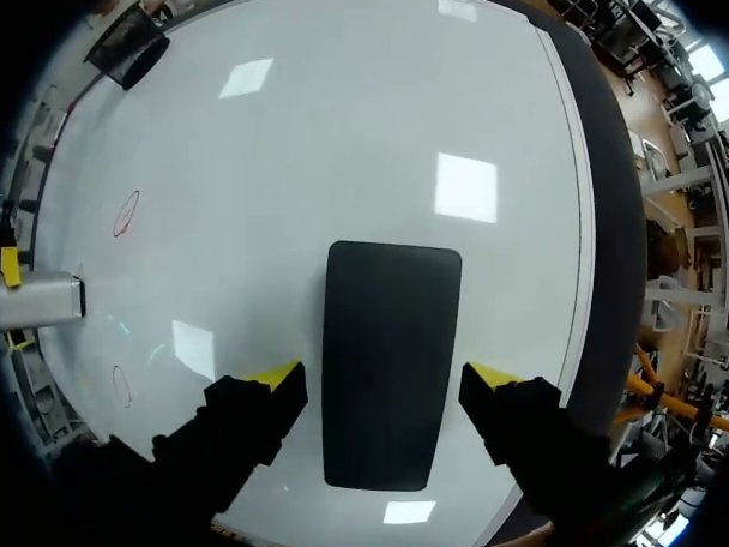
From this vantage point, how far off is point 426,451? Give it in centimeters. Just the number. 8.3
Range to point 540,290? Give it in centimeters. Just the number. 11.9
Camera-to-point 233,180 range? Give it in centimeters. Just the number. 12.4
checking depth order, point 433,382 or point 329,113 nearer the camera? point 433,382
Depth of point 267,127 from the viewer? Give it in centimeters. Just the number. 12.3
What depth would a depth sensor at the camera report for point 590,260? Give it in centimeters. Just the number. 11.7
